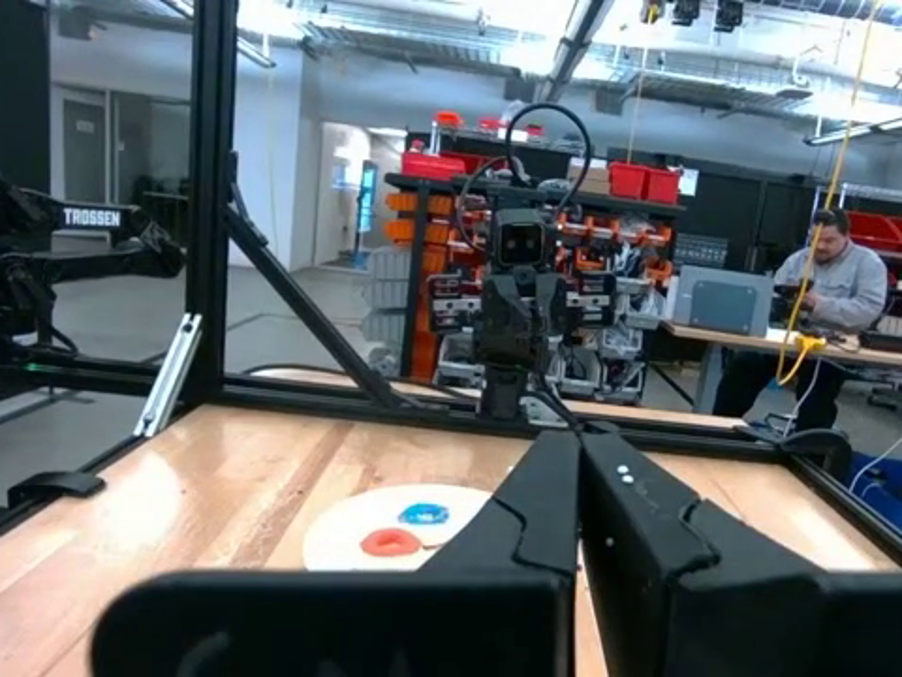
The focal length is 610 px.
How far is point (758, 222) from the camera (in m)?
3.605
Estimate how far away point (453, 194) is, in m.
2.331
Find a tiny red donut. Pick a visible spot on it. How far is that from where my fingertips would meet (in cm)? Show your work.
Where the fingertips would meet: at (576, 446), depth ≈ 10.9 cm
Tiny red donut: at (389, 542), depth ≈ 44.2 cm
Forward = object depth − fingertip depth = 44.2 − 10.9 = 33.3 cm
Right of the fingertips ≈ -10.2 cm
Down from the fingertips ≈ 12.6 cm
Total distance = √(forward² + right² + down²) = √(33.3² + (-10.2)² + 12.6²) = 37.0 cm
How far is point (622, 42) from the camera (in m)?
4.096
